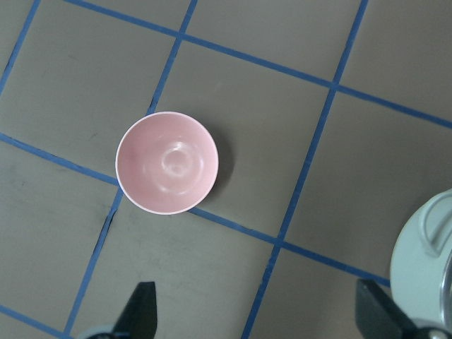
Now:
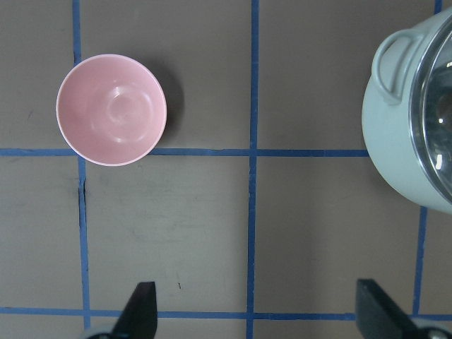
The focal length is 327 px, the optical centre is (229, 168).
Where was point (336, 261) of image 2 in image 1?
out of view
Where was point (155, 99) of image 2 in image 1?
[207, 165]
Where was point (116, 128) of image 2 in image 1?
[162, 176]
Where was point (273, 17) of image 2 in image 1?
[337, 128]
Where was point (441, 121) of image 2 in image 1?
out of view
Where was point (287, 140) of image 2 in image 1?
[315, 243]
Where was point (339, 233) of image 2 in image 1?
out of view
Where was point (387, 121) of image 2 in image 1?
[419, 267]
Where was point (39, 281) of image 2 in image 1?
[35, 289]
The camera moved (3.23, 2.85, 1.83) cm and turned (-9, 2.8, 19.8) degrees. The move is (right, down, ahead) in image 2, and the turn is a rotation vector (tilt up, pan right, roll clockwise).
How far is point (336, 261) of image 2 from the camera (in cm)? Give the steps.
Same point in image 1: out of view, so can't triangulate
Depth by eye ~ 46.5 cm
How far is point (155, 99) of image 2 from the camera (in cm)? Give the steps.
Same point in image 1: (207, 165)
Lens distortion: small
Corrected for the turn = (207, 165) rotated by (9, -2.8, -19.8) degrees = (182, 125)
Shift in x = 182 - 155 = 27 px
Pixels from centre = 182 - 229 = -47 px
Depth = (focal length * move right - pixels from centre * move ahead) / shift = (327 * 3.23 - (-47) * 1.83) / 27 = (1056.21 - (-86.01)) / 27 = 1142.22 / 27 = 42.3 cm
